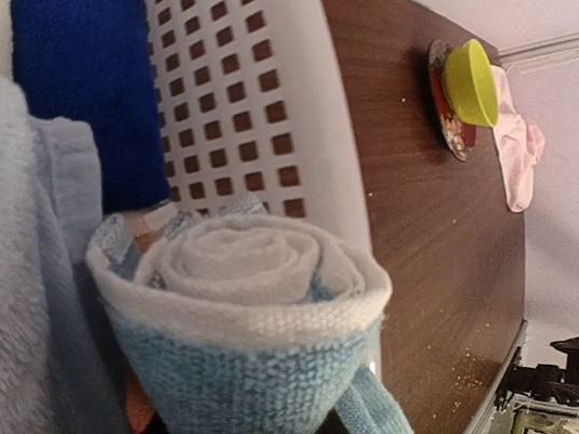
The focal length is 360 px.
Input: From which side should air be blown at the cloth located at (x=82, y=66) to move it toward the photo's middle, left or right?
Output: left
Input: If the cloth located at (x=82, y=66) were pushed sideways toward the image's middle, would it go left or right?
Output: right
